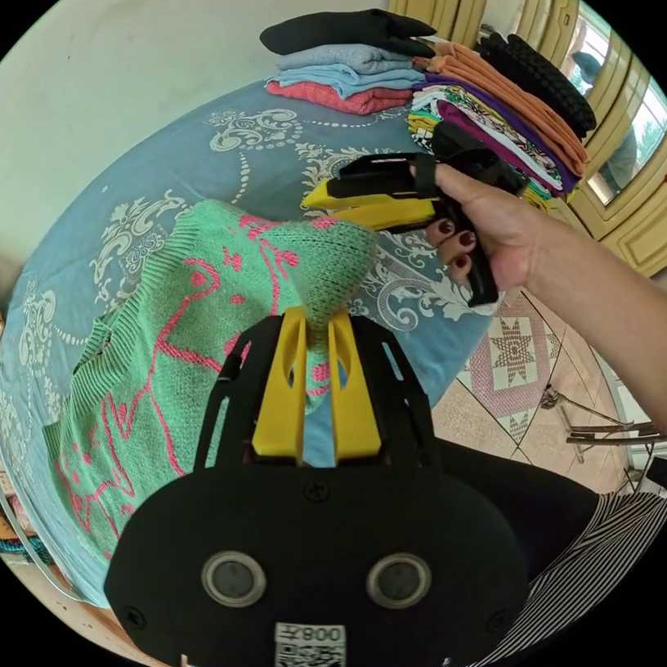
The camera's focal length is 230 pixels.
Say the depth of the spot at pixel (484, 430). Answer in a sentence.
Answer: Relative to the camera, the spot at pixel (484, 430) sits at a depth of 89.0 centimeters.
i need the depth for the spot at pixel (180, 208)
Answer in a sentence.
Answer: Relative to the camera, the spot at pixel (180, 208) sits at a depth of 36.4 centimeters.
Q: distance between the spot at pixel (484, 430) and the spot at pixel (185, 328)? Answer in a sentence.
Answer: The spot at pixel (484, 430) and the spot at pixel (185, 328) are 118.6 centimeters apart.
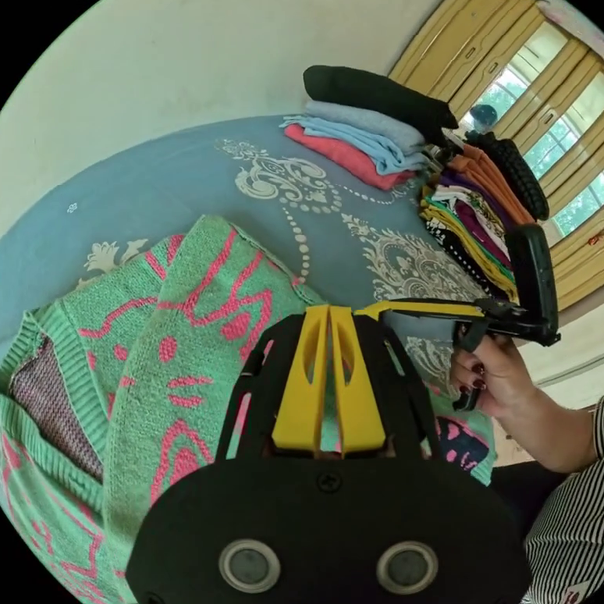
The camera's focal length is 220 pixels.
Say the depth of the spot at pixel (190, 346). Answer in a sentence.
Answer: Relative to the camera, the spot at pixel (190, 346) sits at a depth of 21.7 centimeters.
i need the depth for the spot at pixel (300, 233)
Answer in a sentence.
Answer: Relative to the camera, the spot at pixel (300, 233) sits at a depth of 39.6 centimeters.
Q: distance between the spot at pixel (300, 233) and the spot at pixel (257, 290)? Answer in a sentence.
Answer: The spot at pixel (300, 233) and the spot at pixel (257, 290) are 18.0 centimeters apart.
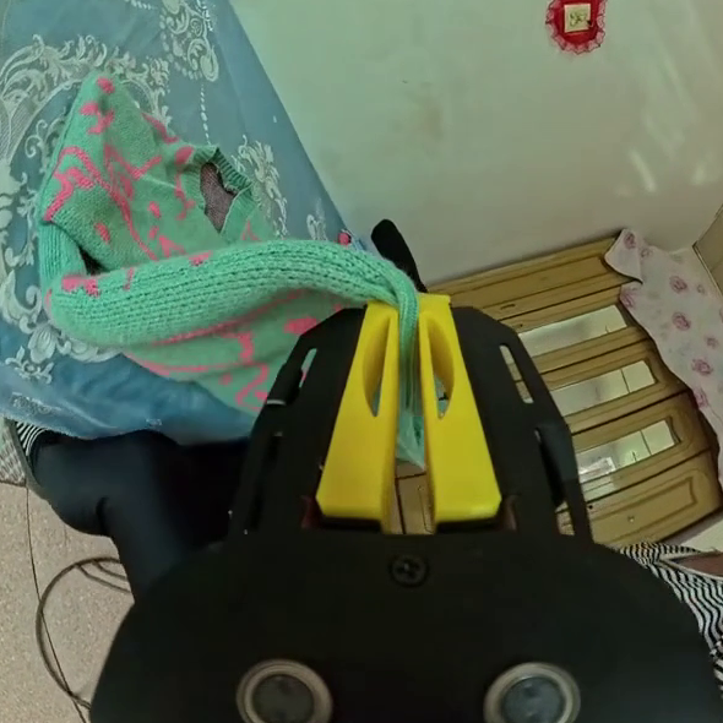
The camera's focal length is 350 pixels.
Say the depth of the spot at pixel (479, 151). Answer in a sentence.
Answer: Relative to the camera, the spot at pixel (479, 151) sits at a depth of 128.0 centimeters.
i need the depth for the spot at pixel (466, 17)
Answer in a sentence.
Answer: Relative to the camera, the spot at pixel (466, 17) sits at a depth of 72.1 centimeters.
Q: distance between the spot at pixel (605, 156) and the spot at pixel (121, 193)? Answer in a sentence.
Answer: The spot at pixel (605, 156) and the spot at pixel (121, 193) are 199.9 centimeters apart.
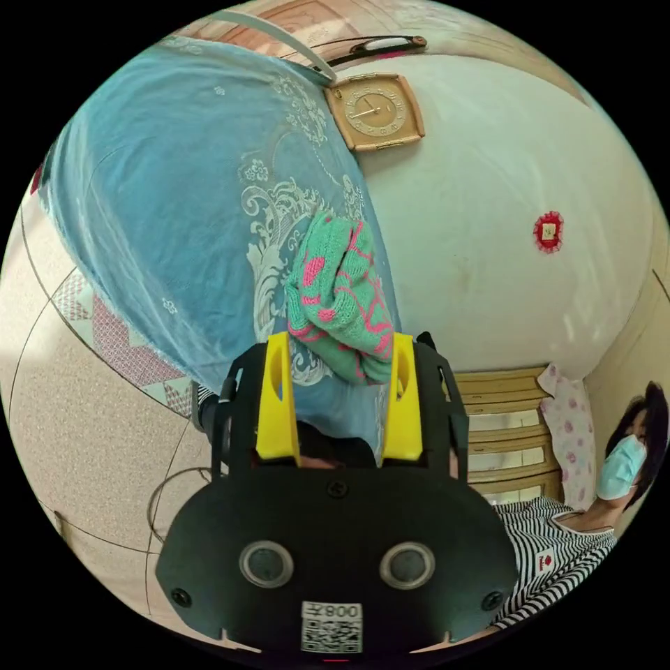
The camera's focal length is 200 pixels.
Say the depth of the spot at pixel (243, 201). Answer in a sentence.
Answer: Relative to the camera, the spot at pixel (243, 201) sits at a depth of 20.9 centimeters.
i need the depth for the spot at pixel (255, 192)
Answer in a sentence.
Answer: Relative to the camera, the spot at pixel (255, 192) sits at a depth of 22.8 centimeters.
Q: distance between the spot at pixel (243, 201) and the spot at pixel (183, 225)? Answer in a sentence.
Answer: The spot at pixel (243, 201) and the spot at pixel (183, 225) are 10.4 centimeters apart.
